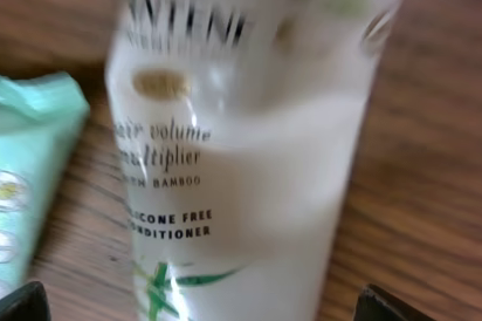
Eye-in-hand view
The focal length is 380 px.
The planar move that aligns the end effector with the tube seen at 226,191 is 0.3 inches to the right and 0.7 inches up.
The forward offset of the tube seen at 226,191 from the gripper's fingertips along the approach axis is 1.1 inches.
